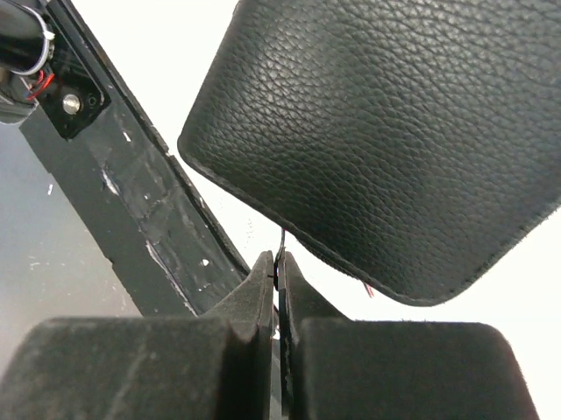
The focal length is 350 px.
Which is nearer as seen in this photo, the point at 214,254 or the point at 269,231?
the point at 269,231

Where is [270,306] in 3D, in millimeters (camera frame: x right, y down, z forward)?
(-3, 24, 87)

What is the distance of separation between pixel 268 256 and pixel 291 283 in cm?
3.2

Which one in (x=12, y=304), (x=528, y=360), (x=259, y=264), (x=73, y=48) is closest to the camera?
(x=259, y=264)

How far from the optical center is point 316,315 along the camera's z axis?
0.261 ft

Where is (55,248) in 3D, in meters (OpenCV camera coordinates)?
(-0.253, 0.039, 0.382)

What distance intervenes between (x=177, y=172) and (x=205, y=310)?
13.9 centimetres

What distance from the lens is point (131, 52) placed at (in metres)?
0.332

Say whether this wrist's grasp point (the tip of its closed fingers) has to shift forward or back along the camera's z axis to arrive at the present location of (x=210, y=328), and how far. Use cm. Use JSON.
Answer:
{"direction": "back", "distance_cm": 11.6}

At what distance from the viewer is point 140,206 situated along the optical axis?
13.74 inches

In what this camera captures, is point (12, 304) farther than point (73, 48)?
Yes

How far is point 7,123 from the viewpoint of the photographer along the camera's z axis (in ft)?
1.254

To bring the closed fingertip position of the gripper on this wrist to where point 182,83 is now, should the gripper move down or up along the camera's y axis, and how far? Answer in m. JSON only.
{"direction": "up", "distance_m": 0.141}

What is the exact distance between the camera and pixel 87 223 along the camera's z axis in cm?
36.6

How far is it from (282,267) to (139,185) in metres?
0.274

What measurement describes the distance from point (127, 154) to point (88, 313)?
0.604 feet

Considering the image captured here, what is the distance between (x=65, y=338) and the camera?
33mm

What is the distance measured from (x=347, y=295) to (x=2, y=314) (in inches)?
16.45

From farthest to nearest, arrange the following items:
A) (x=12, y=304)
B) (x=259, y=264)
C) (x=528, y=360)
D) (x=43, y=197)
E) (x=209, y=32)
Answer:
1. (x=12, y=304)
2. (x=43, y=197)
3. (x=209, y=32)
4. (x=528, y=360)
5. (x=259, y=264)

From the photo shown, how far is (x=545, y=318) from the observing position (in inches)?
10.34

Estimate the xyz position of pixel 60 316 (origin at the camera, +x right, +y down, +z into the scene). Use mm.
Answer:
(-252, 118, 390)

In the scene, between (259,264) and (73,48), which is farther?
(73,48)

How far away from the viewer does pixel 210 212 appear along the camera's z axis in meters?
0.331

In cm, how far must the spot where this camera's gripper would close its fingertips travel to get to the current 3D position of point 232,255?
18.6

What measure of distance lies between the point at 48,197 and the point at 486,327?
1.452ft

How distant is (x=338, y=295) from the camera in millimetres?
303

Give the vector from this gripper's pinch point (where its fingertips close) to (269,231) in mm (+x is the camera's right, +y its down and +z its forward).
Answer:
(-9, -3, 165)
